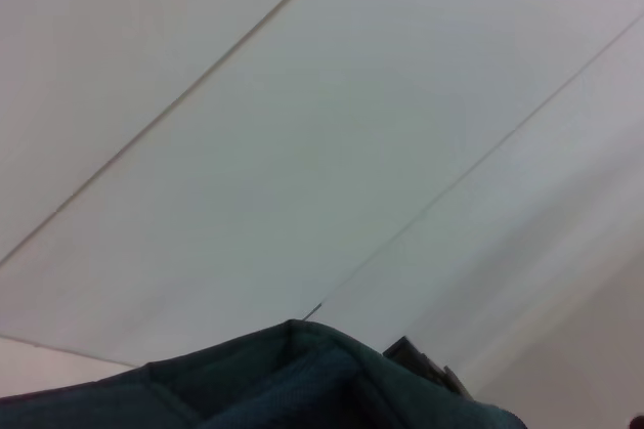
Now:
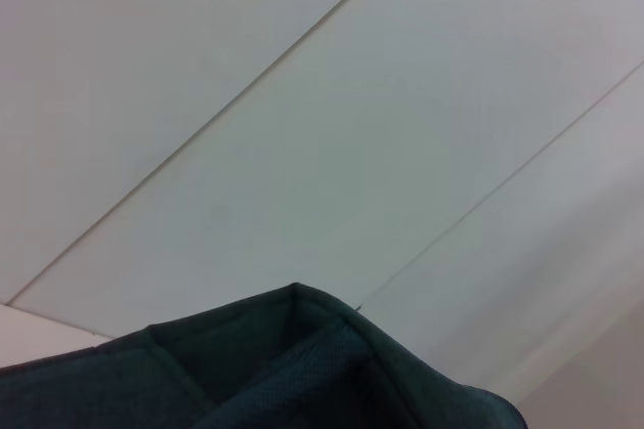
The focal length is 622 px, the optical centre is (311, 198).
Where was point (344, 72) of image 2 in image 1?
[294, 68]
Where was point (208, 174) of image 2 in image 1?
[153, 177]
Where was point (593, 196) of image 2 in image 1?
[552, 185]
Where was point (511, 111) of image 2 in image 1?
[468, 104]
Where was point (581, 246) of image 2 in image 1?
[541, 234]
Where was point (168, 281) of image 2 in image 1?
[116, 288]
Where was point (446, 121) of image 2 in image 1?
[403, 116]
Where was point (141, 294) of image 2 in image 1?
[87, 303]
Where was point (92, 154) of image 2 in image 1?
[23, 160]
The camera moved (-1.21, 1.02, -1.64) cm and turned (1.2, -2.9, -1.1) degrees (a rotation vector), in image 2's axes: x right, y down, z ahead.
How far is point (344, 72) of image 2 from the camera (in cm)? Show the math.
Match in image 1: (294, 68)
Lens distortion: small
With the camera's turn undone = (294, 68) rotated by (-1.2, 2.9, 1.1) degrees = (328, 82)
Disparity in x = 328 - 344 = -16 px
Pixels from centre = 328 - 311 = 17 px
Depth = (focal length · move right - pixels from centre · move ahead) / disparity = (622 · (-1.21) - 17 · (-1.64)) / (-16) = (-752.62 - (-27.88)) / (-16) = -724.74 / (-16) = 45.3 cm
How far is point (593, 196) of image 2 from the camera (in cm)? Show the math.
Match in image 1: (552, 185)
Lens distortion: small
With the camera's turn undone = (552, 185) rotated by (-1.2, 2.9, 1.1) degrees = (589, 203)
Disparity in y = 203 - 196 = 7 px, too small to triangulate
Depth ≈ 90.1 cm
